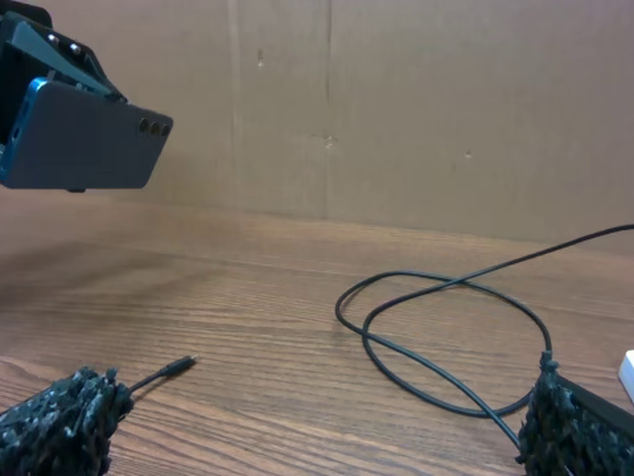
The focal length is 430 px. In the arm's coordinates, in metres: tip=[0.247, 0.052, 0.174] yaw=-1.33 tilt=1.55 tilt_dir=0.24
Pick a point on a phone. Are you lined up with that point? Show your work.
Phone: at (86, 140)
Spot straight below the gripper: below the picture
Gap right in the picture ≈ -0.179 m
Gap up in the picture ≈ 0.244 m
Picture right, in the arm's axes = (cos(yaw), sin(yaw)) = (cos(-1.33), sin(-1.33)) = (0.238, -0.971)
Picture up, in the arm's axes = (-sin(yaw), cos(yaw)) = (0.971, 0.238)
Move = gap right × picture right + gap up × picture up = -0.179 × (0.238, -0.971) + 0.244 × (0.971, 0.238) = (0.194, 0.232) m
Goal = tip + move = (0.247, 0.052) + (0.194, 0.232) = (0.441, 0.284) m
Length of the move = √(0.194² + 0.232²) = 0.302 m
Lined up (within 0.02 m)? 0.302 ≥ 0.02, so no
